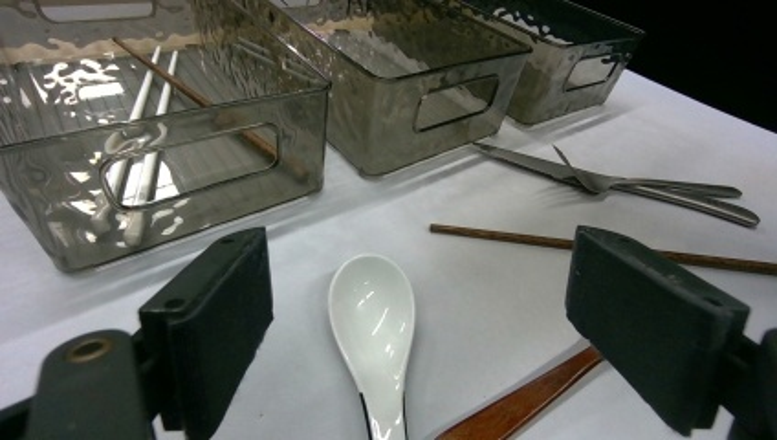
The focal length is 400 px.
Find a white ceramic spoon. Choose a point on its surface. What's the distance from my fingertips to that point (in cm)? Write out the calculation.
Where the fingertips would meet: at (421, 246), depth ≈ 11.4 cm
White ceramic spoon: at (371, 318), depth ≈ 19.1 cm
Ahead = object depth - fingertip depth = 19.1 - 11.4 = 7.7 cm
Right of the fingertips ≈ -1.8 cm
Down from the fingertips ≈ 4.0 cm
Total distance = √(ahead² + right² + down²) = √(7.7² + (-1.8)² + 4.0²) = 8.9 cm
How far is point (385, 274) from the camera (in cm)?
20.3
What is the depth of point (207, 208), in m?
0.219
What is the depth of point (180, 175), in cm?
25.9
